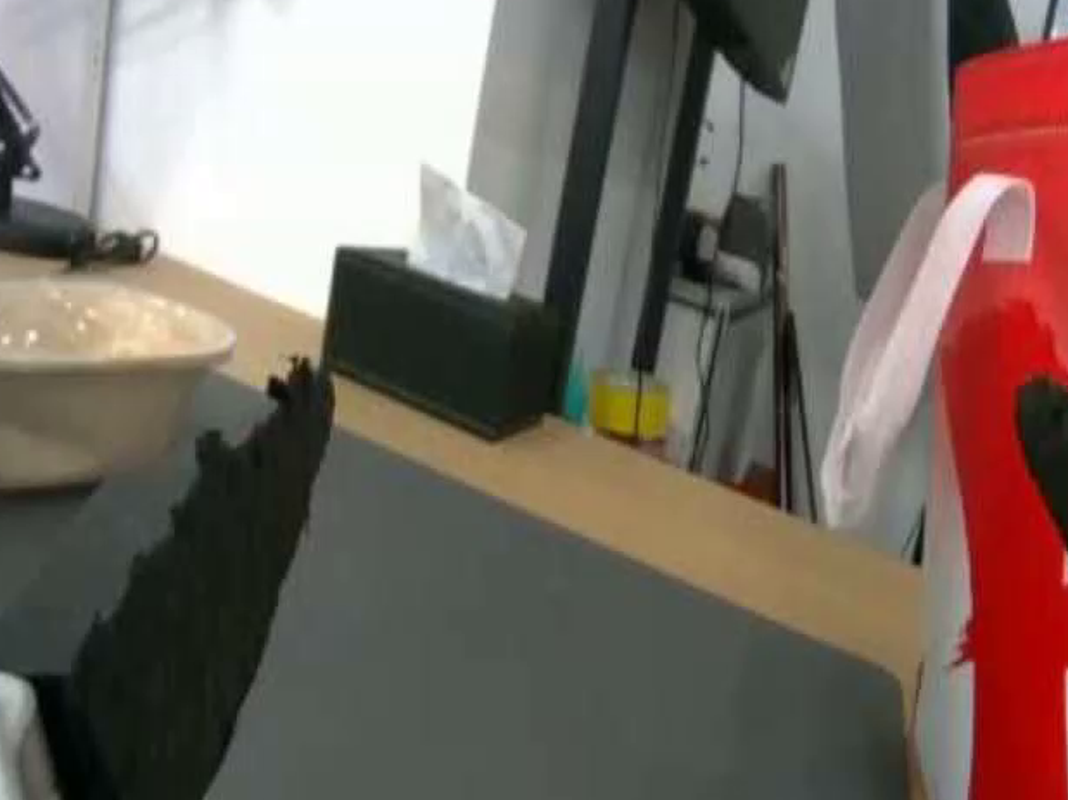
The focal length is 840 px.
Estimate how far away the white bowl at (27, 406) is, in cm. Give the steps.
Real size ≈ 11.9 cm
Endpoints: (27, 488), (29, 281)
Apparent size = √((29 − 27)² + (488 − 281)²) = 207 px
Depth = focal length × real size ÷ apparent size = 840 × 11.9 ÷ 207 = 48.3 cm
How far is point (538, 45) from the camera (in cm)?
104.2
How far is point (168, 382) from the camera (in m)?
0.519
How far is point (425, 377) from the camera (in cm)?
88.7
